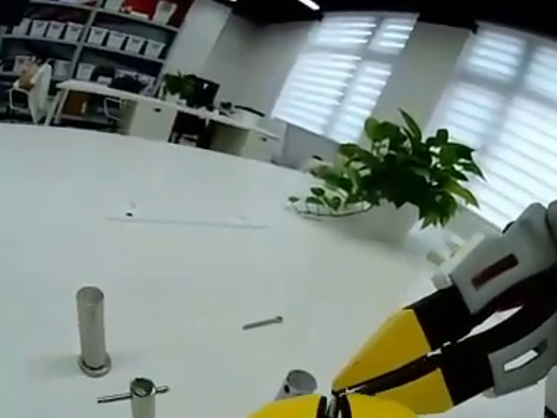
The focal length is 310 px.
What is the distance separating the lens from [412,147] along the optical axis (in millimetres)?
794

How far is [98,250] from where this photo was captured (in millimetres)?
318

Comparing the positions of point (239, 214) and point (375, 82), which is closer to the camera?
point (239, 214)

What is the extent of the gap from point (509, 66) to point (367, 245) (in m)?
2.580

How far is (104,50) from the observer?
382.1cm

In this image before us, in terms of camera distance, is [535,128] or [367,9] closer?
[535,128]

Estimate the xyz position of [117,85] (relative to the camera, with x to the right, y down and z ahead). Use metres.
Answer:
(-1.862, -1.458, 3.026)

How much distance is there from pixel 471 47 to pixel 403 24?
39.86 inches

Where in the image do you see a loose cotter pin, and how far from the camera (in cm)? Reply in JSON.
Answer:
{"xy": [261, 321], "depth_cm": 31.0}

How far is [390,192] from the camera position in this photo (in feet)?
2.482

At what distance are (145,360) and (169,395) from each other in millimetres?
37

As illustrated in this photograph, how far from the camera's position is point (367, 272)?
55.5 cm

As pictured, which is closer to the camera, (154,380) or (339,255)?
(154,380)

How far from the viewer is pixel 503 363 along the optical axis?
95 millimetres

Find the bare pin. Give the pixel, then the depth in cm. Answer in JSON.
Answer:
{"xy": [91, 330], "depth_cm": 16.5}

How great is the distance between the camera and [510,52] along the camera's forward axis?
196.3 centimetres

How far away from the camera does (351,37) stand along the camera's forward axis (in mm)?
3613

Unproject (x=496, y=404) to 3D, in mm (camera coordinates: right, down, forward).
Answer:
(278, 247, 268)

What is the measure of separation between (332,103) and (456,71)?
1581mm
